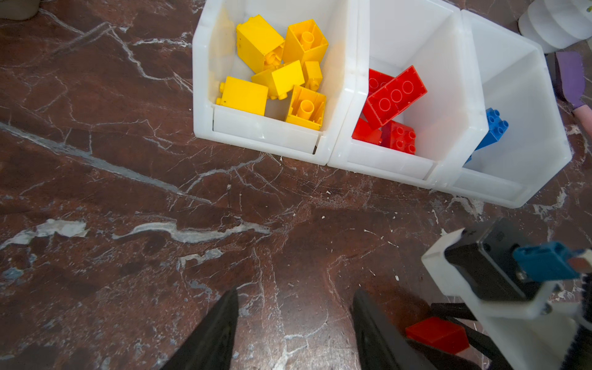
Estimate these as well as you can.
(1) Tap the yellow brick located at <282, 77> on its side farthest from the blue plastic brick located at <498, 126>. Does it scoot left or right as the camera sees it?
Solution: Right.
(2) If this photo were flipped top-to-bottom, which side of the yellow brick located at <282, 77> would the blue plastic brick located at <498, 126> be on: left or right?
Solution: Right.
